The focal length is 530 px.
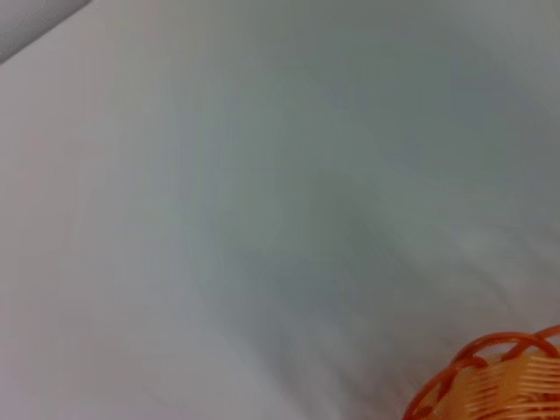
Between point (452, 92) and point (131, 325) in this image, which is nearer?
point (131, 325)

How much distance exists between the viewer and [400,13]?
0.295 metres

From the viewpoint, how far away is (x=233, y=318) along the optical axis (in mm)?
237

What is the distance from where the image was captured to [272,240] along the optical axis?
250 mm

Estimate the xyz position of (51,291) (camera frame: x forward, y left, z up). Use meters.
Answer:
(0.238, 0.099, -0.035)

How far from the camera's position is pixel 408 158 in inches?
10.51

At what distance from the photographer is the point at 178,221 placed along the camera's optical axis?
0.824 ft

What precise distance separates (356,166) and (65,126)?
0.145 meters

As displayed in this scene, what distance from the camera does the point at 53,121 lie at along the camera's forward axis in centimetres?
26.6

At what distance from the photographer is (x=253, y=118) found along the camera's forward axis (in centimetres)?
27.0

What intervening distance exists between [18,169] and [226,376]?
0.139 meters

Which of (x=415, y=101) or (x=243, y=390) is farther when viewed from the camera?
(x=415, y=101)

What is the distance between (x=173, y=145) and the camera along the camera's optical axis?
0.264 m

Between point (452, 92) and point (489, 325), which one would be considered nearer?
point (489, 325)

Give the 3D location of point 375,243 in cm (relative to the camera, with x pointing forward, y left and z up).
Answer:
(25.1, -4.8, -1.5)

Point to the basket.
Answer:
(499, 381)

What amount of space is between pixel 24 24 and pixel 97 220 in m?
0.111
